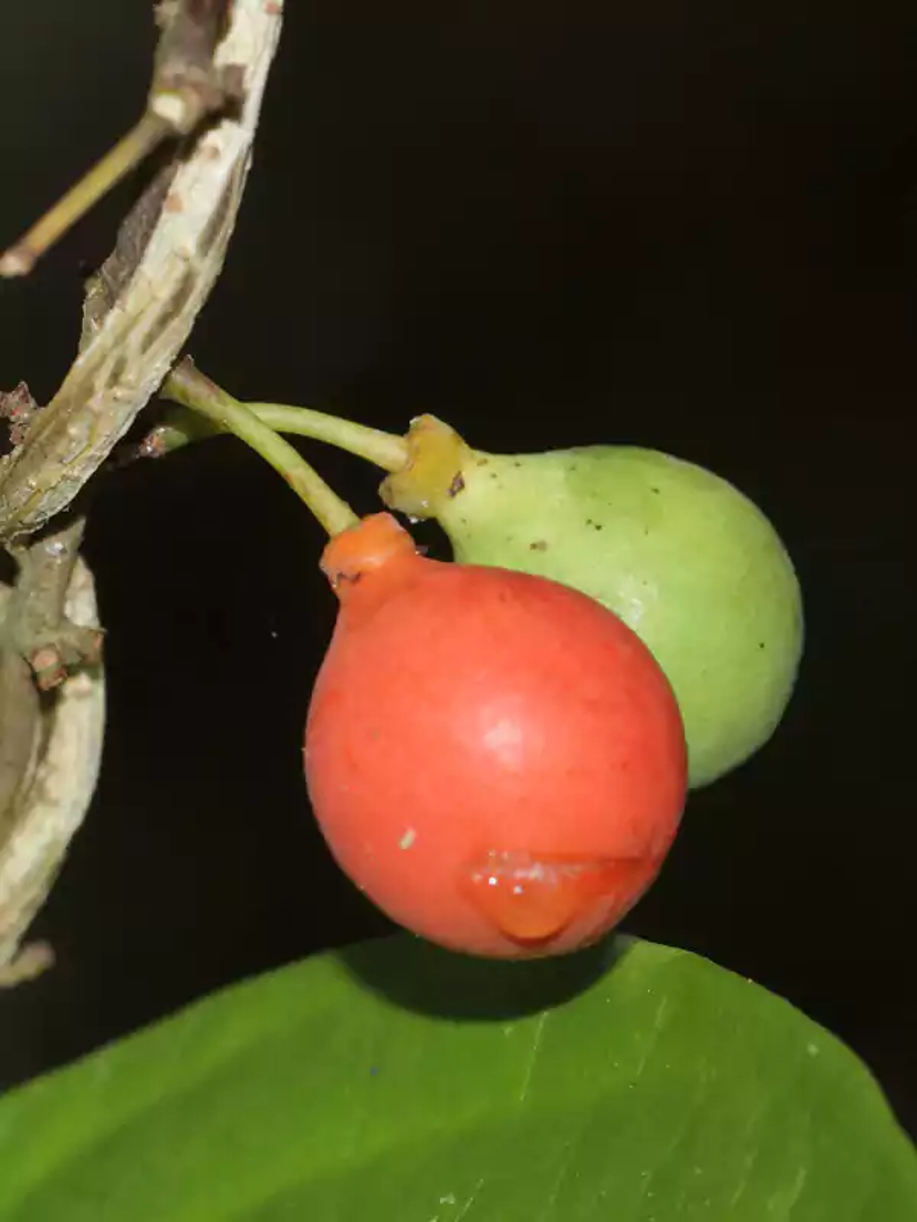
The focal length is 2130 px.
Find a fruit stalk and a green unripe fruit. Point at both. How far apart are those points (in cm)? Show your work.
Fruit stalk: at (297, 426), depth ~ 5.5 cm
Green unripe fruit: at (636, 565), depth ~ 5.6 cm
Gap in the image plane ~ 1.0 cm
Depth gap = 5.6 - 5.5 = 0.1 cm
Distance = sqrt(gap in the image plane**2 + depth gap**2) = sqrt(1.0**2 + 0.1**2) = 1.0 cm
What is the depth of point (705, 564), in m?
0.057
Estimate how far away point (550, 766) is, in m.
0.049
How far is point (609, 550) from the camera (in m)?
0.056
